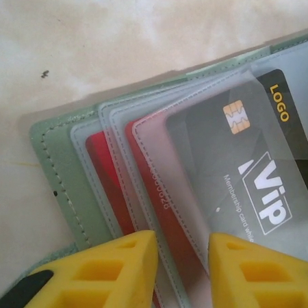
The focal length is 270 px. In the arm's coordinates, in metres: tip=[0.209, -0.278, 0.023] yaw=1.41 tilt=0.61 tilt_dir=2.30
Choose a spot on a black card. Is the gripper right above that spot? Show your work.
Black card: pixel (259, 150)
Spot straight below the gripper: (178, 241)
Error right in the image ≈ 0.035 m
Error up in the image ≈ 0.033 m
Image right, in the arm's axes = (cos(yaw), sin(yaw)) = (cos(1.41), sin(1.41)) = (0.160, 0.987)
Image up, in the arm's axes = (-sin(yaw), cos(yaw)) = (-0.987, 0.160)
Move = error right * image right + error up * image up = 0.035 * (0.160, 0.987) + 0.033 * (-0.987, 0.160) = (-0.027, 0.040) m
New position = tip + move = (0.209, -0.278) + (-0.027, 0.040) = (0.182, -0.238) m
Distance to move = sqrt((-0.027)^2 + 0.040^2) = 0.048 m
Lined up (within 0.02 m)? 0.048 >= 0.02, so no
